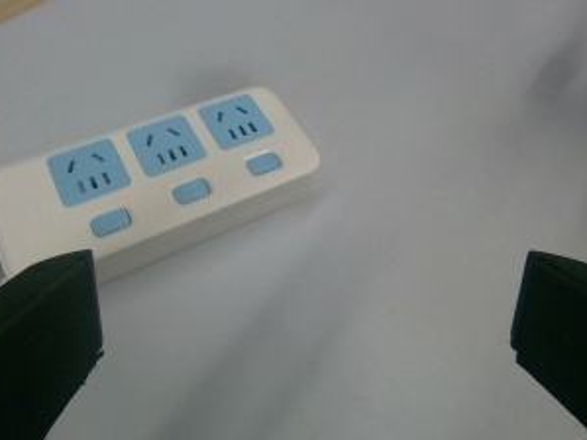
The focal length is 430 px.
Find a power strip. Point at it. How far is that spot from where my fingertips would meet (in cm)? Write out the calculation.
Where the fingertips would meet: at (303, 264), depth ≈ 11.4 cm
Power strip: at (136, 191), depth ≈ 21.3 cm
Forward = object depth - fingertip depth = 21.3 - 11.4 = 9.9 cm
Right of the fingertips ≈ -7.5 cm
Down from the fingertips ≈ -3.0 cm
Total distance = √(forward² + right² + down²) = √(9.9² + (-7.5)² + (-3.0)²) = 12.8 cm
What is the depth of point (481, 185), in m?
0.28
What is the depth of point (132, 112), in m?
0.28
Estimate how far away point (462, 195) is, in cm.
27.2
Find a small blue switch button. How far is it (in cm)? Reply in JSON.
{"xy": [193, 191], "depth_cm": 21.6}
